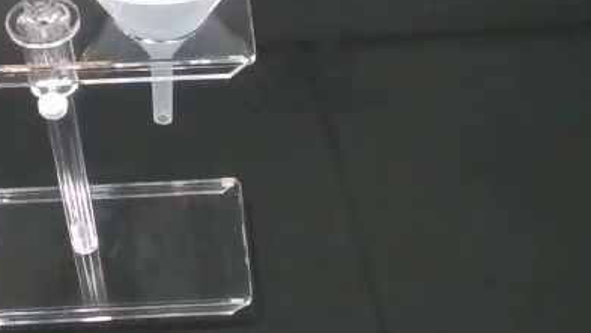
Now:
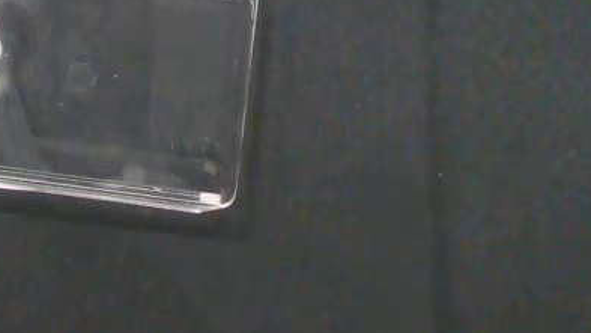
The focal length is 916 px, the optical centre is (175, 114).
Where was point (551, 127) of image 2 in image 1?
[427, 235]
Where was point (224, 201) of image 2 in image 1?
[246, 301]
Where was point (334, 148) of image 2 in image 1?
[304, 265]
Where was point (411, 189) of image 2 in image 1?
[353, 280]
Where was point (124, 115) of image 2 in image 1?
[175, 267]
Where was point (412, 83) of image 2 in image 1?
[342, 223]
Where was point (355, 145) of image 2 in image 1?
[316, 262]
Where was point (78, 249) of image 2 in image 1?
out of view
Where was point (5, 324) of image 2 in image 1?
out of view
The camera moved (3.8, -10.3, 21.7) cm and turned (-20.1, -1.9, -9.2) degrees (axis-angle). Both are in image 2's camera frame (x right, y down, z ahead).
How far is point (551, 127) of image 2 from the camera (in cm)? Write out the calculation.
Match in image 1: (427, 235)
Lens distortion: small
Without the rotation = (427, 235) rotated by (20.1, 1.9, 9.2) degrees = (465, -47)
Shift in y = -47 − 127 = -174 px
Pixels from centre = -47 − 114 = -161 px
Depth = (focal length × move down − pixels from centre × move ahead) ÷ shift = (916 × (-10.3) − (-161) × 21.7) ÷ (-174) = (-9434.8 − (-3493.7)) ÷ (-174) = -5941.1 ÷ (-174) = 34.1 cm
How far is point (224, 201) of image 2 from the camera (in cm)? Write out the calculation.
Match in image 1: (246, 301)
Lens distortion: small
Without the rotation = (246, 301) rotated by (20.1, 1.9, 9.2) degrees = (271, -11)
Shift in y = -11 − 201 = -212 px
Pixels from centre = -11 − 114 = -125 px
Depth = (focal length × move down − pixels from centre × move ahead) ÷ shift = (916 × (-10.3) − (-125) × 21.7) ÷ (-212) = (-9434.8 − (-2712.5)) ÷ (-212) = -6722.3 ÷ (-212) = 31.7 cm
